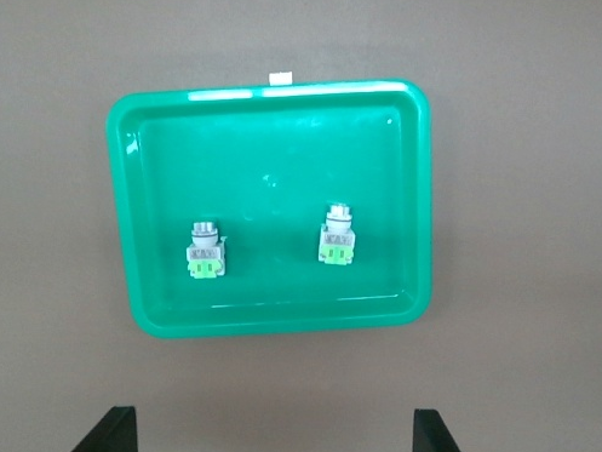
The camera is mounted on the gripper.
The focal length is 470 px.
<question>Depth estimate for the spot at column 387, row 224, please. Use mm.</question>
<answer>530 mm</answer>
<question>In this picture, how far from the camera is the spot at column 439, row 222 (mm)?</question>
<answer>531 mm</answer>
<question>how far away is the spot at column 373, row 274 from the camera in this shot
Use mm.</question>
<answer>540 mm</answer>
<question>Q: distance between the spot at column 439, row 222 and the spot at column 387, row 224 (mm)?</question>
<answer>60 mm</answer>
